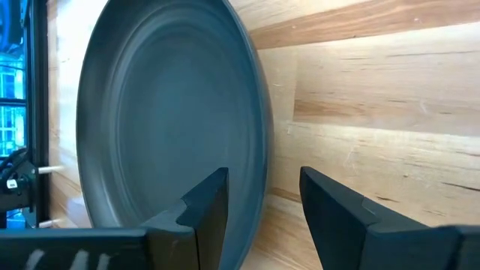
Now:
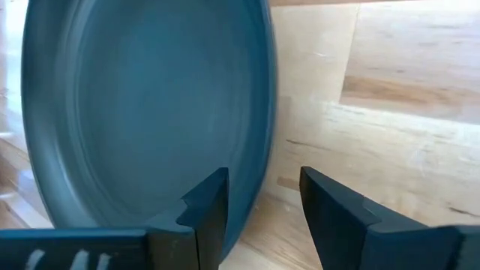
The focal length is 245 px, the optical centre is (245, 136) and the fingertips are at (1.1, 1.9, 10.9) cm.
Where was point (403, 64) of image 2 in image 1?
[332, 87]
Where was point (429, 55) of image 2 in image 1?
[347, 80]
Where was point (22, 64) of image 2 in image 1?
[77, 111]
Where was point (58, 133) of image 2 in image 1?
[103, 166]
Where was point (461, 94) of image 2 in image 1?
[372, 107]
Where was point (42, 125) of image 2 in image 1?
[90, 160]
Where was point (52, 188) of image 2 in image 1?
[98, 213]
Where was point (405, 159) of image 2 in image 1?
[342, 160]
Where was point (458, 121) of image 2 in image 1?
[373, 128]
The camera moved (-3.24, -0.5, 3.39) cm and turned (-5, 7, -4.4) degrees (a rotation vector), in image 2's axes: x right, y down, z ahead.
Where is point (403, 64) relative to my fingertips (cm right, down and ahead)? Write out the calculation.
Same point in image 1: (332, 87)
Lens distortion: small
Corrected for the turn = (332, 87) rotated by (5, -7, 4.4) degrees = (305, 72)
Disparity in x = 305 − 403 = -98 px
Pixels from centre = 305 − 245 = 60 px
Depth = (focal length × move right − pixels from centre × move ahead) ÷ disparity = (245 × (-3.24) − 60 × 3.39) ÷ (-98) = (-793.8 − 203.4) ÷ (-98) = -997.2 ÷ (-98) = 10.2 cm
Right of the camera = (x − centre x) × depth ÷ focal length = (403 − 245) × 10.2 ÷ 245 = 6.6 cm
Down from the camera = (y − centre y) × depth ÷ focal length = (64 − 136) × 10.2 ÷ 245 = -3.0 cm
From the fingertips = (right, down, depth) − fingertips = (6.6, -3.0, 10.2) − (1.1, 1.9, 10.9) = (5.5, -4.9, -0.7) cm
Is that point where the fingertips would close? no
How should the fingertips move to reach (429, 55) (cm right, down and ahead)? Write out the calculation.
Same point in image 1: (347, 80)
Lens distortion: small
Corrected for the turn = (347, 80) rotated by (5, -7, 4.4) degrees = (320, 67)
Disparity in x = 320 − 429 = -109 px
Pixels from centre = 320 − 245 = 75 px
Depth = (focal length × move right − pixels from centre × move ahead) ÷ disparity = (245 × (-3.24) − 75 × 3.39) ÷ (-109) = (-793.8 − 254.25) ÷ (-109) = -1048.05 ÷ (-109) = 9.6 cm
Right of the camera = (x − centre x) × depth ÷ focal length = (429 − 245) × 9.6 ÷ 245 = 7.2 cm
Down from the camera = (y − centre y) × depth ÷ focal length = (55 − 136) × 9.6 ÷ 245 = -3.2 cm
From the fingertips = (right, down, depth) − fingertips = (7.2, -3.2, 9.6) − (1.1, 1.9, 10.9) = (6.1, -5.1, -1.3) cm
Is that point where the fingertips would close? no
